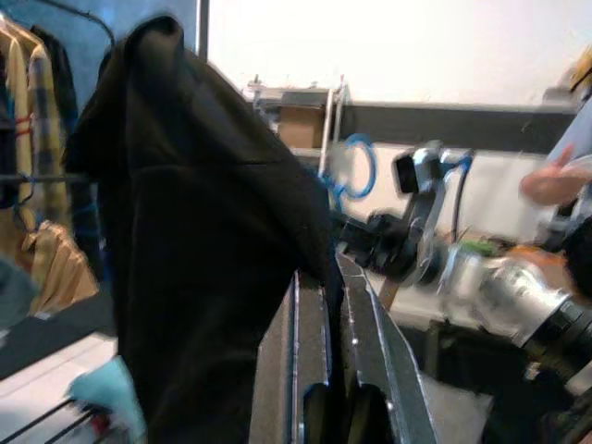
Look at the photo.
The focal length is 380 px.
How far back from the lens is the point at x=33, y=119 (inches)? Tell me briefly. Looks like 32.6 inches.
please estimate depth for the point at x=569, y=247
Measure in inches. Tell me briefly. Depth: 34.9 inches.
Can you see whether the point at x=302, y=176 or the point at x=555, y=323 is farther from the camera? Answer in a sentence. My answer is the point at x=555, y=323.
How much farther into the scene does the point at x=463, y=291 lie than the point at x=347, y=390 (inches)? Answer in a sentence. That's about 11.3 inches.
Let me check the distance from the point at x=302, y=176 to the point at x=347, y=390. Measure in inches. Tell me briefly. 2.3 inches or so.
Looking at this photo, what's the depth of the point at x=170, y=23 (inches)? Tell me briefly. Roughly 6.0 inches.
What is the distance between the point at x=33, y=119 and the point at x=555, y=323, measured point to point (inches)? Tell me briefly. 39.9 inches
